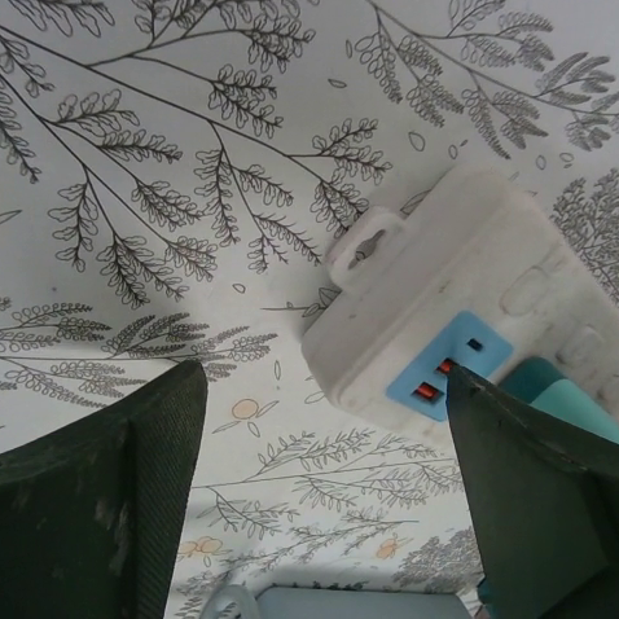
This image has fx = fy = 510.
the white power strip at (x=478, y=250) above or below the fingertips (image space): above
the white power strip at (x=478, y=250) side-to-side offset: 40 millimetres to the right
